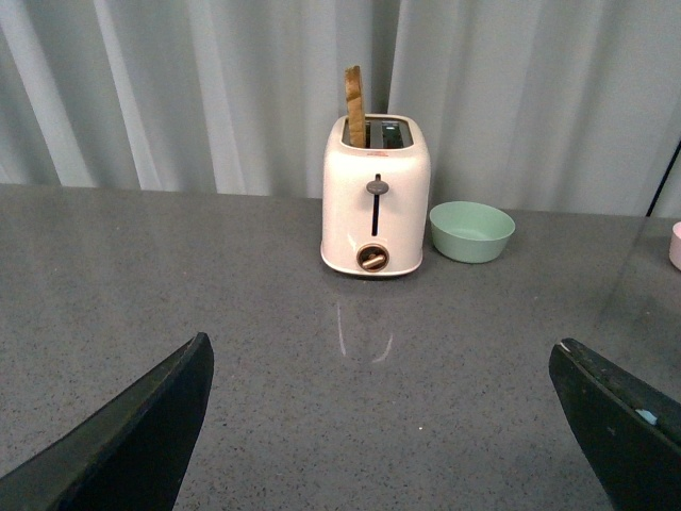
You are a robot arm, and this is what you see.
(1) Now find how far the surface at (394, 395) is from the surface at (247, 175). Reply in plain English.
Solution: The estimated distance from the surface at (394, 395) to the surface at (247, 175) is 50.4 centimetres.
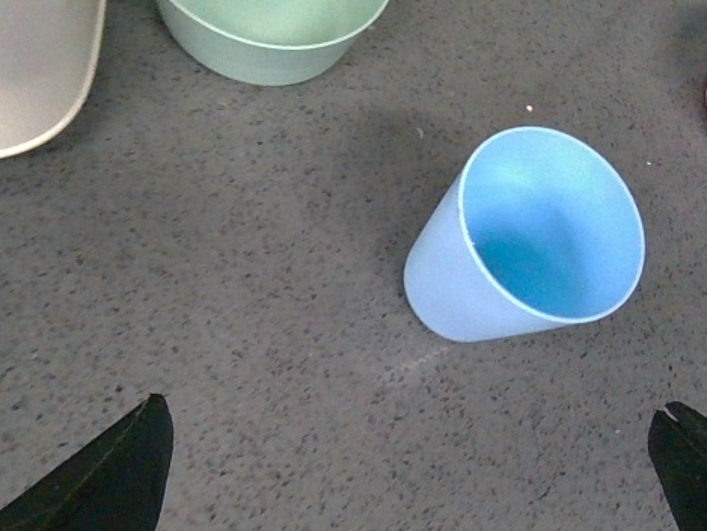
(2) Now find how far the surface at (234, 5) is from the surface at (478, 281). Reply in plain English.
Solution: The estimated distance from the surface at (234, 5) to the surface at (478, 281) is 19.8 centimetres.
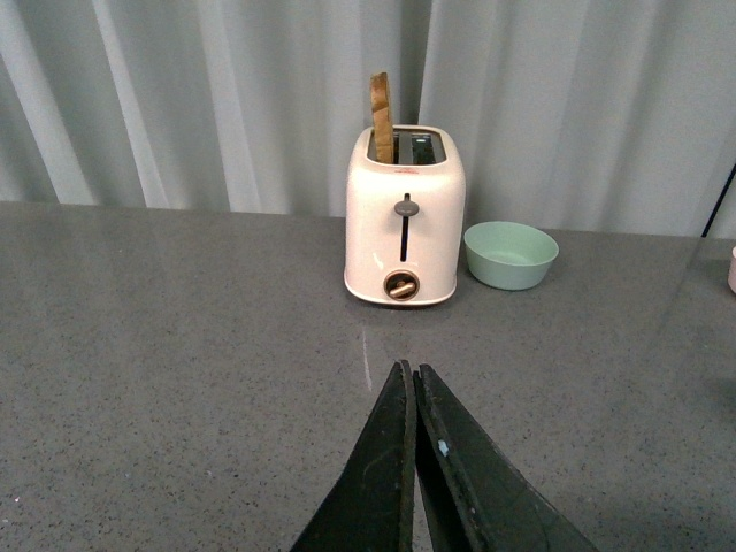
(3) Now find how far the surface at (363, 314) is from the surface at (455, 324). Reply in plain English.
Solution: The estimated distance from the surface at (363, 314) to the surface at (455, 324) is 10.6 centimetres.
